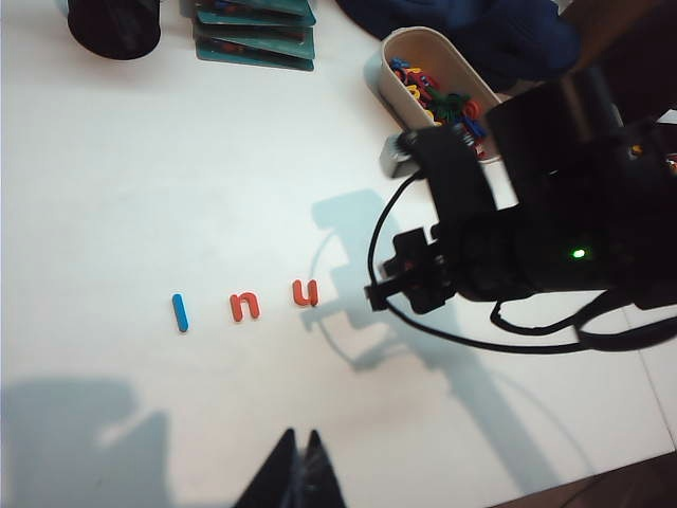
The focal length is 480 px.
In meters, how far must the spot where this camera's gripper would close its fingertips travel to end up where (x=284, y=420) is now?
0.320

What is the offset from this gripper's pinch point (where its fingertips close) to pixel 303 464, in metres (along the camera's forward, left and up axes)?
(-0.001, -0.001, -0.003)

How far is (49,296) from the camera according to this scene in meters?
0.371

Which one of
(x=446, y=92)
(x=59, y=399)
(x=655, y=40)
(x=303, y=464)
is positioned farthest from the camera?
(x=655, y=40)

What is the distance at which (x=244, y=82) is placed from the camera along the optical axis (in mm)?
517

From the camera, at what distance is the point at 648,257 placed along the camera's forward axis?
8.17 inches

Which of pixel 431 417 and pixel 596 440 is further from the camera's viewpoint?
pixel 596 440

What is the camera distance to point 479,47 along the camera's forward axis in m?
0.597

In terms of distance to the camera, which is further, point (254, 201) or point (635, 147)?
point (254, 201)

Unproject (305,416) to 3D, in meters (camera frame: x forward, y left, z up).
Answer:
(0.403, 0.036, -0.135)

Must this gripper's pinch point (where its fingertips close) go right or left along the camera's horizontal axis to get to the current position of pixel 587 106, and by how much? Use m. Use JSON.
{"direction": "right", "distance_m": 0.119}

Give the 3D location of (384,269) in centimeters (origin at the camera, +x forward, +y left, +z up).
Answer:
(41.3, -3.2, -1.2)

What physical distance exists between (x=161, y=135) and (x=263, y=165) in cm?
9.9

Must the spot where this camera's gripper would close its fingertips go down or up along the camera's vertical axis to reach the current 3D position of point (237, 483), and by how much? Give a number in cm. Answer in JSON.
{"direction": "down", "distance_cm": 13.5}

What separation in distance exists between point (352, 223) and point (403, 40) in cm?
24.7

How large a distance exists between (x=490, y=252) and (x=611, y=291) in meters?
0.070

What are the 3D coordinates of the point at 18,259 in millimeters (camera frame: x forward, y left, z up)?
(374, 255, -4)

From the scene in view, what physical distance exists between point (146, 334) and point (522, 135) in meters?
0.312

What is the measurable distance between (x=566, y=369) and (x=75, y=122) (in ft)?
1.788

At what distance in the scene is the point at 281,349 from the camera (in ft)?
1.372

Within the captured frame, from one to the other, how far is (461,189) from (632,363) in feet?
1.261

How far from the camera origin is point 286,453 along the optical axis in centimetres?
8.8

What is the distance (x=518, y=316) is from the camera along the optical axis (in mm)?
526

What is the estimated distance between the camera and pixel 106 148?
43.4cm

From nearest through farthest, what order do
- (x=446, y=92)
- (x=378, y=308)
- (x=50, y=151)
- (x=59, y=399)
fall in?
(x=378, y=308)
(x=59, y=399)
(x=50, y=151)
(x=446, y=92)

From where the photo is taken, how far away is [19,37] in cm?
44.5

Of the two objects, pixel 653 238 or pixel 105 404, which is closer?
pixel 653 238
